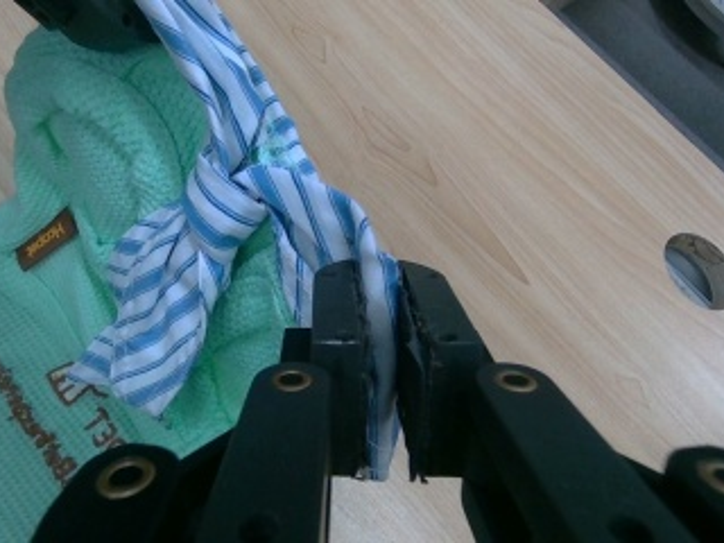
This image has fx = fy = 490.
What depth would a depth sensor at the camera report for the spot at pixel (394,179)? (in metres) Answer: Approximately 0.263 meters
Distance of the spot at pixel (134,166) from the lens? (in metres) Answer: Approximately 0.111 meters
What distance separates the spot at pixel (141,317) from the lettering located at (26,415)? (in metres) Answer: Approximately 0.108 meters
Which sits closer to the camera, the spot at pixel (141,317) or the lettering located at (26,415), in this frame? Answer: The spot at pixel (141,317)
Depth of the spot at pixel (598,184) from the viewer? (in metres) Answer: Approximately 0.301 meters
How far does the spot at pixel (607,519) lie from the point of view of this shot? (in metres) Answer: Approximately 0.050 meters
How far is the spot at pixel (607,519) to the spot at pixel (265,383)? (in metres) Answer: Approximately 0.043 meters
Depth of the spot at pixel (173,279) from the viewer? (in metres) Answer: Approximately 0.101 meters
